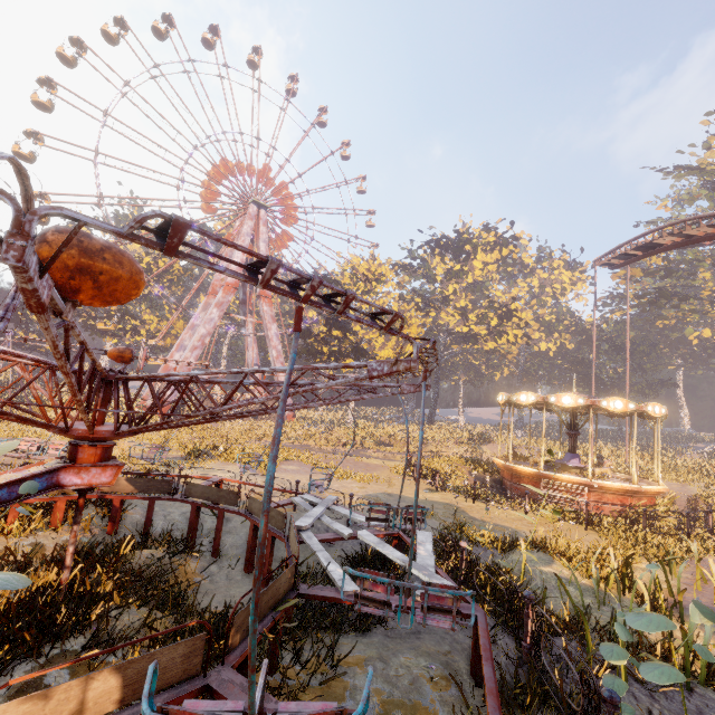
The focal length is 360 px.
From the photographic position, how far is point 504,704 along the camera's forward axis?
4434mm

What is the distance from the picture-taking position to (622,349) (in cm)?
5094

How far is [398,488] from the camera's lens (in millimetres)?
16234

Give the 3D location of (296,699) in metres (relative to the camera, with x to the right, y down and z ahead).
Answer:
(-0.66, 3.72, 3.88)

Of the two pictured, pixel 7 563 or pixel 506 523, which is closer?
pixel 7 563

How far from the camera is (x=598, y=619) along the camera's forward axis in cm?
653

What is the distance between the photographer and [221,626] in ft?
16.4

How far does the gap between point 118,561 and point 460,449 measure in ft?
116

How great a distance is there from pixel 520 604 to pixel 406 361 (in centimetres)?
515

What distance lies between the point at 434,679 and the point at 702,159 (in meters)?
67.3

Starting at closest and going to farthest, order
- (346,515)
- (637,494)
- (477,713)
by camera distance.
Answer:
(477,713) < (346,515) < (637,494)

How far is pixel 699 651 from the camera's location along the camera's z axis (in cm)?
364

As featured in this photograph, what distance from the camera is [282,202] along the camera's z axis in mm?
50250

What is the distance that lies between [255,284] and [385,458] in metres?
28.8

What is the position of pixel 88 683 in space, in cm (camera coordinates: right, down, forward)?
(-202, 245, 269)

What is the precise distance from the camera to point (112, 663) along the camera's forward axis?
159 inches

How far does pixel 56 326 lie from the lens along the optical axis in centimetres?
201

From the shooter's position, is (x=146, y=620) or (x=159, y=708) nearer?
(x=159, y=708)

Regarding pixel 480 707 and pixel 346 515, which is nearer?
pixel 480 707

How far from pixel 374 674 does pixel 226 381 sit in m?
4.50

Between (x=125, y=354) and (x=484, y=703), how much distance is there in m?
9.67

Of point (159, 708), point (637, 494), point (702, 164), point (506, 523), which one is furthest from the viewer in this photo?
point (702, 164)

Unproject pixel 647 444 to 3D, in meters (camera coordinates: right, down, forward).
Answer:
(38.52, 11.50, 47.50)
